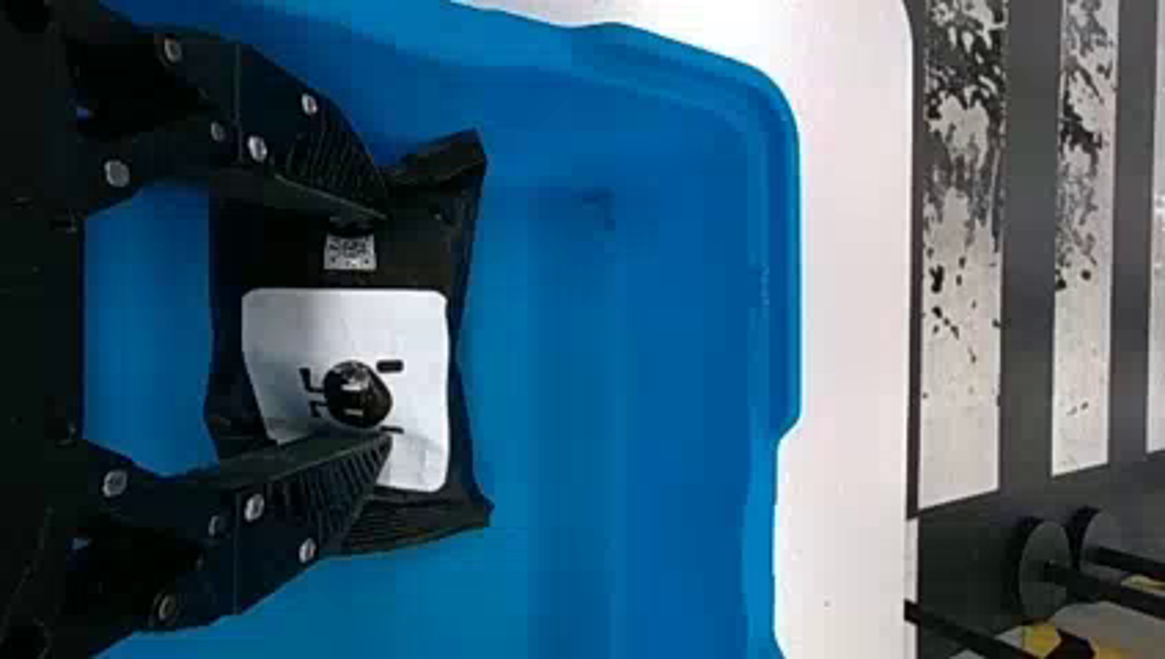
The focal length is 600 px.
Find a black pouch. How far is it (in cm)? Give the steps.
Location: (336, 297)
Opposite edges: (214, 345), (456, 341)
Apparent span = √((456 - 214)² + (345 - 341)²) = 242 px
Real span ≈ 7.1 cm
Depth = focal length · real span / apparent span = 600 · 7.1 / 242 = 17.6 cm
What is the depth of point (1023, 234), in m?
1.836
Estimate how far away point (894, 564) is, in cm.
34.7
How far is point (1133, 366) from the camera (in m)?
2.227
